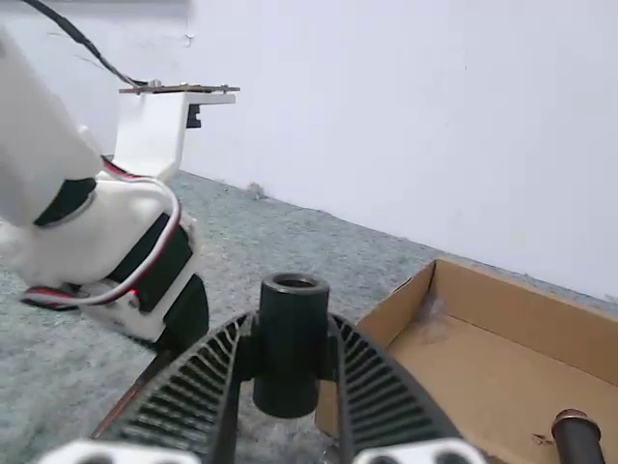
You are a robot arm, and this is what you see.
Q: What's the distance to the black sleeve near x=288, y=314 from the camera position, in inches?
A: ~4.4 inches.
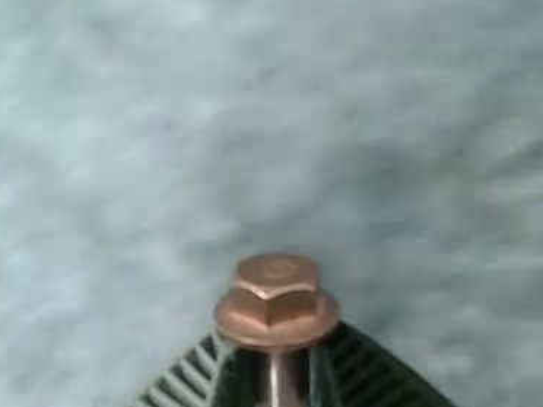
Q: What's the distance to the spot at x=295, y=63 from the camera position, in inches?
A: ~4.6 inches.
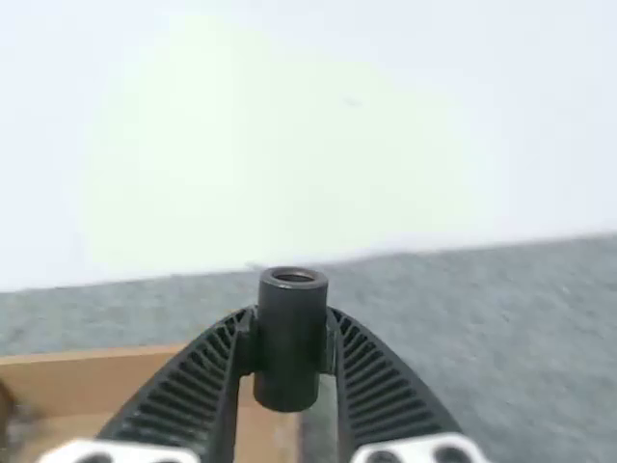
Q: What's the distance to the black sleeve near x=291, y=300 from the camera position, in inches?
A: ~4.4 inches.
